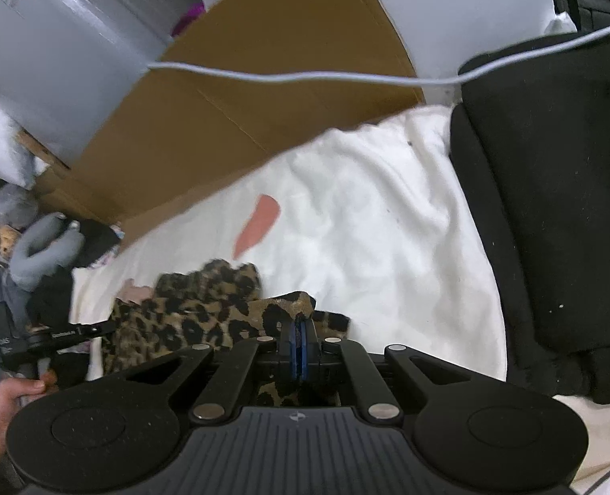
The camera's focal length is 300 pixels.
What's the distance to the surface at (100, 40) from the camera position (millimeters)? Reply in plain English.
From where the picture was taken, the surface at (100, 40) is about 318 millimeters away.
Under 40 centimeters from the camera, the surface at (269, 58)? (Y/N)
Y.
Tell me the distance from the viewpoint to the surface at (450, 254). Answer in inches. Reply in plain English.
From the viewpoint of this photo, the surface at (450, 254) is 6.8 inches away.
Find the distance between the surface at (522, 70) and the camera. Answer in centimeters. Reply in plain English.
The camera sees the surface at (522, 70) at a depth of 16.5 centimeters.
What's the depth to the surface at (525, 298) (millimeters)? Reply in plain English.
The depth of the surface at (525, 298) is 127 millimeters.
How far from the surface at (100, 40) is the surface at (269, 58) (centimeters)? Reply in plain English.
Measured point to point, the surface at (269, 58) and the surface at (100, 40) are 34.4 centimeters apart.
